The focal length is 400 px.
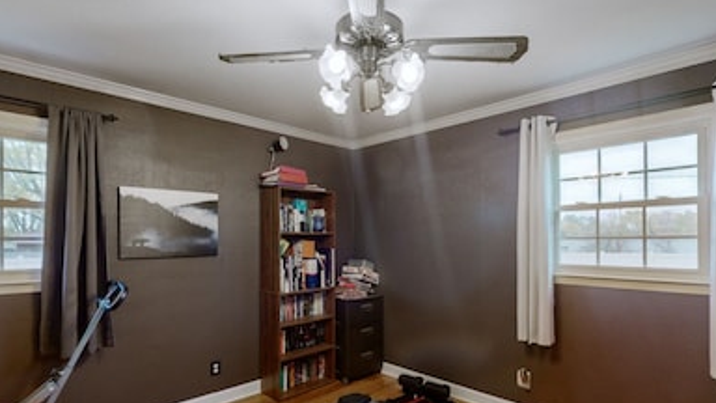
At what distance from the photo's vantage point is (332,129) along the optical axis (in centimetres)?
399

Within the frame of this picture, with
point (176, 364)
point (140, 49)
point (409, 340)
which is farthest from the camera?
point (409, 340)

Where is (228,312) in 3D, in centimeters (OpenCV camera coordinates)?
(-109, 96, 326)

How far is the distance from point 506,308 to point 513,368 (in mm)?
454

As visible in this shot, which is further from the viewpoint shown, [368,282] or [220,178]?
[368,282]

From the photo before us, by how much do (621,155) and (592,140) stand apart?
0.68 ft

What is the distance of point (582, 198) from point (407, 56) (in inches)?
75.2

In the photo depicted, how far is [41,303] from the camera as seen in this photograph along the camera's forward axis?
92.6 inches

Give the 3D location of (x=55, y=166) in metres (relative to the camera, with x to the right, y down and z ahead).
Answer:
(-1.88, -0.19, 2.48)

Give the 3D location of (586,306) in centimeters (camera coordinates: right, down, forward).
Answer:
(156, 74, 265)

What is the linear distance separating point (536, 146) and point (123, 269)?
9.97ft

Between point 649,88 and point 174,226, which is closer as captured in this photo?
point 649,88

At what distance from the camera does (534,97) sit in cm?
303

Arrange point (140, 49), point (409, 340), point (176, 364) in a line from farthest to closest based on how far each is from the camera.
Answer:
1. point (409, 340)
2. point (176, 364)
3. point (140, 49)

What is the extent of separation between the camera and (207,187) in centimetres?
324

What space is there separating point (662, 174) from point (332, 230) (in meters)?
2.54

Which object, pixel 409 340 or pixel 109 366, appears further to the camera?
pixel 409 340

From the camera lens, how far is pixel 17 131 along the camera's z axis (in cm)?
248

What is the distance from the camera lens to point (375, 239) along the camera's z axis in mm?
4104

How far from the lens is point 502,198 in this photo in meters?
3.15

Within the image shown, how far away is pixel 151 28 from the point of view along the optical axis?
2146 mm

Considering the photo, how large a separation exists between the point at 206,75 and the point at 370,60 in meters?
1.50

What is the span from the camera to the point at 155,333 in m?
2.85
